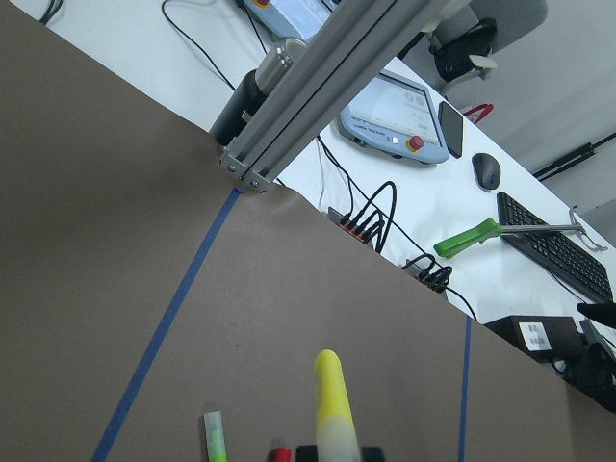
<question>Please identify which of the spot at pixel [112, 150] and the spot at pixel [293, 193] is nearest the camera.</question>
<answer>Closer: the spot at pixel [112, 150]</answer>
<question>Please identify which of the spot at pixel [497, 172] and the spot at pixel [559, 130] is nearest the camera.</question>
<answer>Closer: the spot at pixel [497, 172]</answer>
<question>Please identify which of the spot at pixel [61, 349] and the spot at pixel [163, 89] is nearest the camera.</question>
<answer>Closer: the spot at pixel [61, 349]</answer>
